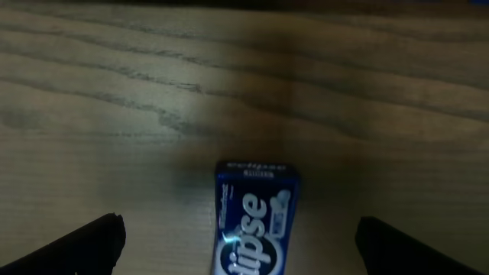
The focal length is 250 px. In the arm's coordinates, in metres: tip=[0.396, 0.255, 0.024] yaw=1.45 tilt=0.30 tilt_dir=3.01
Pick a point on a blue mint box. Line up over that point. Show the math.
Blue mint box: pixel (257, 186)
Spot straight below the gripper: (244, 205)
Error right in the picture ≈ 0.006 m
Error up in the picture ≈ 0.009 m
Picture right, in the arm's axes = (cos(yaw), sin(yaw)) = (cos(1.45), sin(1.45)) = (0.121, 0.993)
Picture up, in the arm's axes = (-sin(yaw), cos(yaw)) = (-0.993, 0.121)
Move = error right × picture right + error up × picture up = 0.006 × (0.121, 0.993) + 0.009 × (-0.993, 0.121) = (-0.008, 0.007) m
New position = tip + move = (0.396, 0.255) + (-0.008, 0.007) = (0.388, 0.262) m
Length of the move = √((-0.008)² + 0.007²) = 0.011 m
Lined up to begin with (within 0.02 m)? 0.011 < 0.02, so yes
